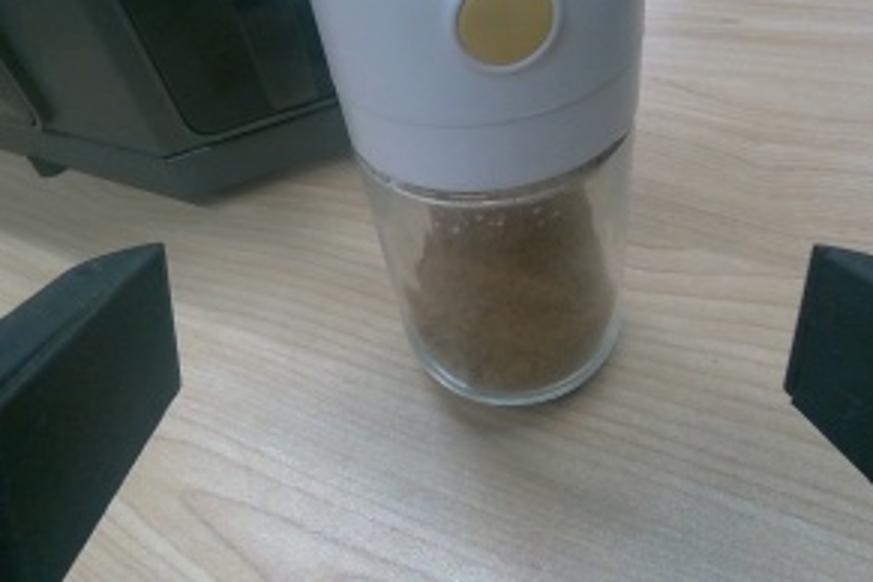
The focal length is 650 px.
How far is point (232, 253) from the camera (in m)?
0.235
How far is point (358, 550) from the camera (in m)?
0.148
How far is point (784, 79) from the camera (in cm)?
26.8
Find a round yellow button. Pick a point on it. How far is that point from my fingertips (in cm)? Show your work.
Where the fingertips would meet: at (473, 259), depth ≈ 11.2 cm
Round yellow button: at (508, 7), depth ≈ 9.1 cm
Ahead = object depth - fingertip depth = 9.1 - 11.2 = -2.1 cm
Right of the fingertips ≈ 0.3 cm
Down from the fingertips ≈ -3.7 cm
Straight-line distance = √(ahead² + right² + down²) = √((-2.1)² + 0.3² + (-3.7)²) = 4.3 cm
